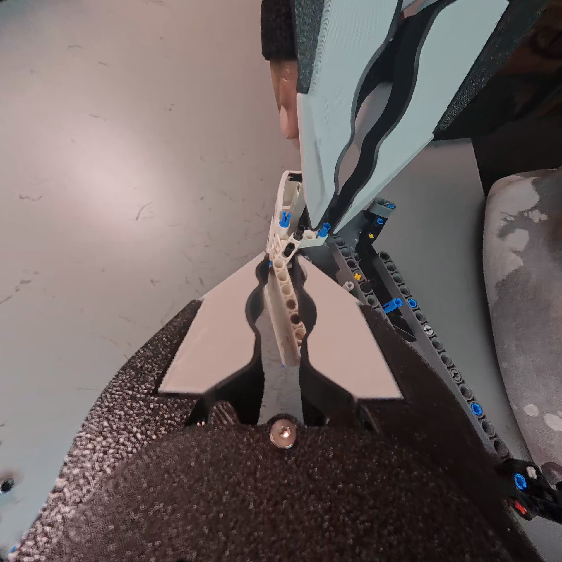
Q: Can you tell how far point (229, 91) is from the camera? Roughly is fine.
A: Approx. 25 centimeters
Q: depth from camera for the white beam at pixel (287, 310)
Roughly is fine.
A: Approx. 12 centimeters
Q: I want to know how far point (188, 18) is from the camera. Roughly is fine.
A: Approx. 28 centimeters
